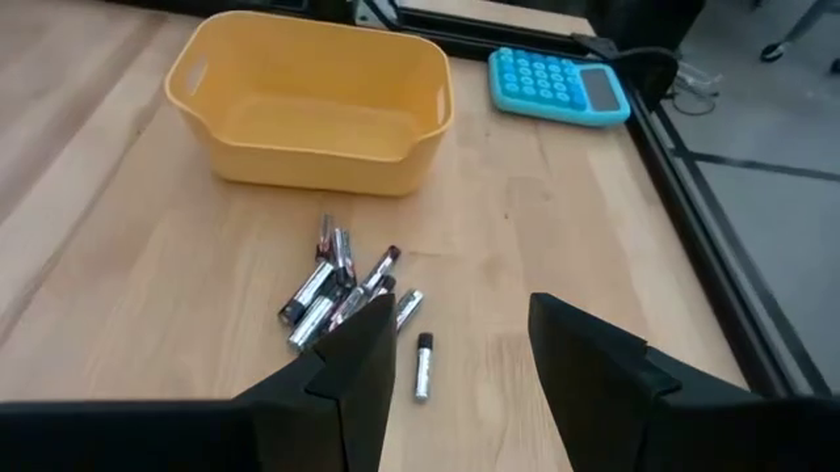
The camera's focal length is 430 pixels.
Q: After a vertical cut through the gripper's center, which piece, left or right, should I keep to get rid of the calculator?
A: left
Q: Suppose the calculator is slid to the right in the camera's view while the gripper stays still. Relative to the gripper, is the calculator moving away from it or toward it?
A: away from it
